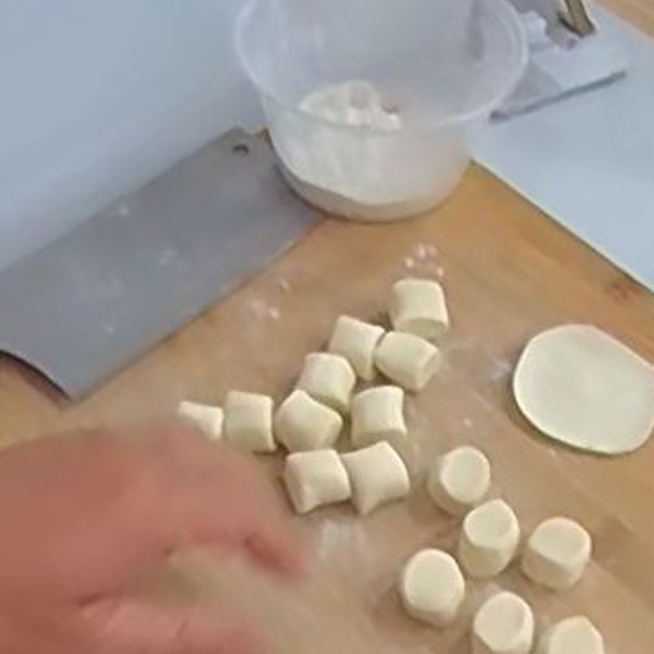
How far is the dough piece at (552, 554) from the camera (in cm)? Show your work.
Edge pixels: (571, 519), (542, 586)
Real size: about 2.9 cm
Size in the image = sqrt((571 - 542)^2 + (586 - 519)^2) = 73 px
Focal length: about 1150 px
Distance from the camera = focal length * real size / size in the image = 1150 * 2.9 / 73 = 45.7 cm
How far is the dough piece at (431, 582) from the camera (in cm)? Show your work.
Edge pixels: (431, 548), (432, 625)
Real size: about 2.9 cm
Size in the image = sqrt((432 - 431)^2 + (625 - 548)^2) = 77 px
Distance from the camera = focal length * real size / size in the image = 1150 * 2.9 / 77 = 43.3 cm
